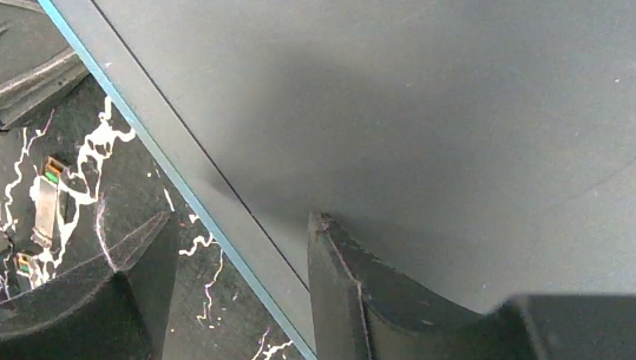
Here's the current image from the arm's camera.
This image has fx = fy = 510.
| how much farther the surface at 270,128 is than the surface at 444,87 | 0.022 m |
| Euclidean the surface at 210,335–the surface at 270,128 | 0.156 m |
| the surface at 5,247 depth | 0.311 m |
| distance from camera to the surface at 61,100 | 0.237 m |
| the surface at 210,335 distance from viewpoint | 0.264 m |
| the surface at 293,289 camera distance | 0.168 m |
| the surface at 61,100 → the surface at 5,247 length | 0.135 m |
